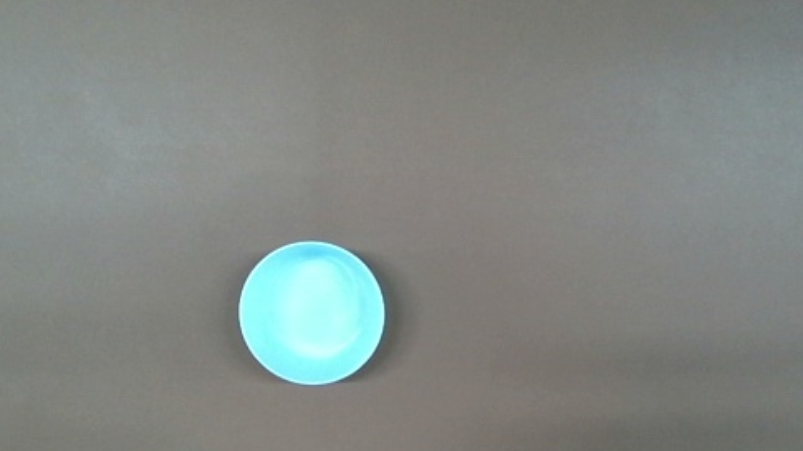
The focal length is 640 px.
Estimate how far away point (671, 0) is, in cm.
52.9
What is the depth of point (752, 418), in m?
0.577
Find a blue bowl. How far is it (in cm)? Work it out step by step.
Position in the image: (312, 315)
Endpoints: (239, 314), (386, 314)
Apparent span = 386 - 239 = 147 px
Real span ≈ 12.3 cm
Depth = focal length × real span / apparent span = 640 × 12.3 / 147 = 53.6 cm
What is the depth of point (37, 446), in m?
0.595
